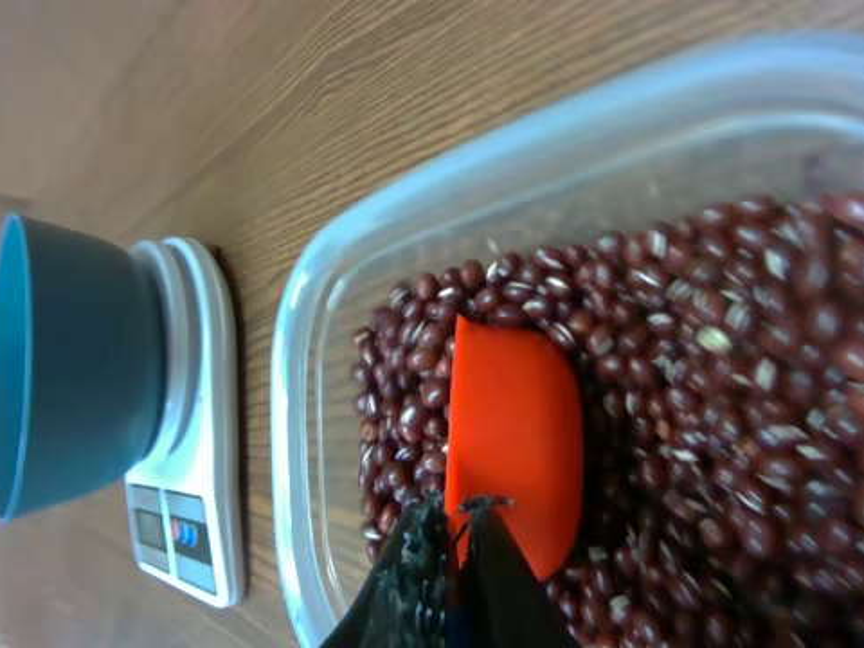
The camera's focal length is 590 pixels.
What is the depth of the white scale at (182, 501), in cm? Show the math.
Physical size ≈ 21.4 cm
Edges: (174, 238), (186, 590)
Size in the image = √((186 − 174)² + (590 − 238)²) = 352 px
Depth = focal length × physical size / size in the image = 590 × 21.4 / 352 = 35.9 cm
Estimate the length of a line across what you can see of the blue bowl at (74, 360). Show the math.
Physical size ≈ 13.8 cm
Edges: (76, 233), (76, 495)
Size in the image = 495 − 233 = 262 px
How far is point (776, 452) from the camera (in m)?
0.102
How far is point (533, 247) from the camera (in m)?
0.140
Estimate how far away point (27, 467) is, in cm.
26.7
